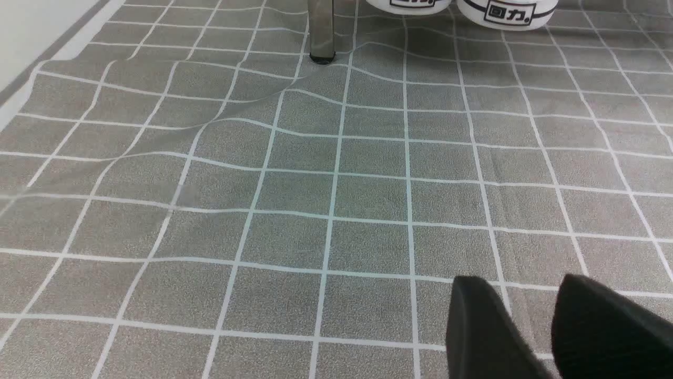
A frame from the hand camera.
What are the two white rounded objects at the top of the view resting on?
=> They are resting on the grey cloth.
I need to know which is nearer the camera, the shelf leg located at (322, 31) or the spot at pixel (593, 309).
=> The spot at pixel (593, 309).
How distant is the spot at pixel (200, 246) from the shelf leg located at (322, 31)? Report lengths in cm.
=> Roughly 21.6cm.
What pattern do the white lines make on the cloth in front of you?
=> The white lines form a grid of squares on the cloth.
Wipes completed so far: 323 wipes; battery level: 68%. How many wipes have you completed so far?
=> I have completed 323 wipes so far.
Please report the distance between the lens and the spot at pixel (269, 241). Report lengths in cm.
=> Roughly 27.0cm.
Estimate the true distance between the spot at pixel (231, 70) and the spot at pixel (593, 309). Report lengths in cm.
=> Roughly 35.7cm.
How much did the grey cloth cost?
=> I can't tell from the photo what the cloth cost.
